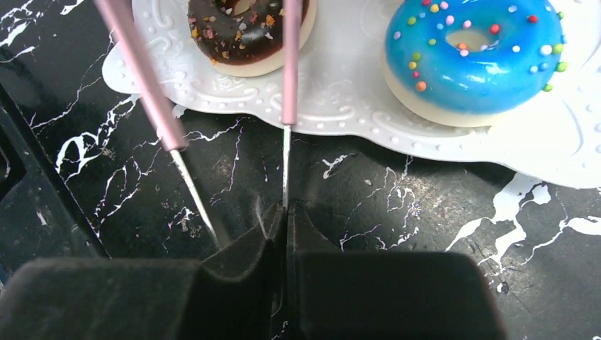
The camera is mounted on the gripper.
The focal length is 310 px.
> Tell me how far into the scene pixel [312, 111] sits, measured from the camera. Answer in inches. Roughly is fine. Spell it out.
Six inches
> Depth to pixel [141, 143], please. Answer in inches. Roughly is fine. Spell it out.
Seven inches
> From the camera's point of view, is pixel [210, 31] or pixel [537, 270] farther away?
Pixel [210, 31]
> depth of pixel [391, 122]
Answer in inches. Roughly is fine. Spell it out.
Five inches
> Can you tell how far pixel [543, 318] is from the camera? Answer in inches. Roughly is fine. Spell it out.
Five inches
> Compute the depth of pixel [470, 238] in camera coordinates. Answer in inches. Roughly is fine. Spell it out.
Five inches
